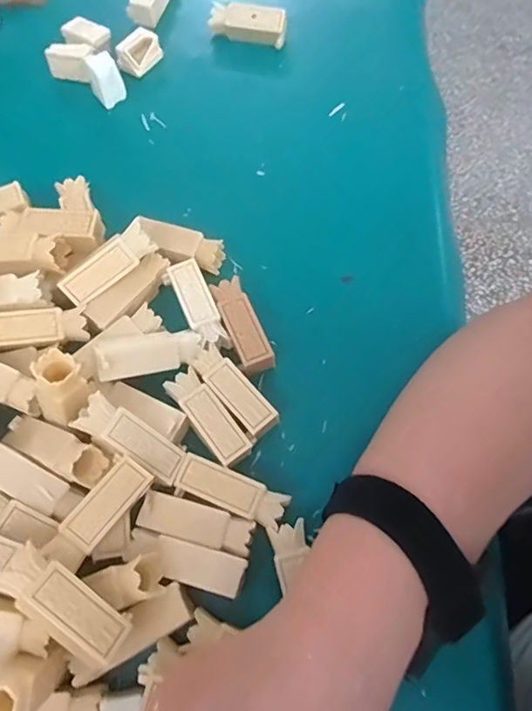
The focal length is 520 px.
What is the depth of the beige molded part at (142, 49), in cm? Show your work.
Edge pixels: (119, 68), (157, 35)
Real span ≈ 4.1 cm
Span in pixels = √((157 - 119)² + (68 - 35)²) = 50 px
Distance from the camera = focal length · real span / span in pixels = 520 · 4.1 / 50 = 42.6 cm
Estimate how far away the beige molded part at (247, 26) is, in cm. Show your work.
Edge pixels: (210, 15), (286, 30)
Real span ≈ 6.4 cm
Span in pixels = √((286 - 210)² + (30 - 15)²) = 77 px
Distance from the camera = focal length · real span / span in pixels = 520 · 6.4 / 77 = 43.2 cm
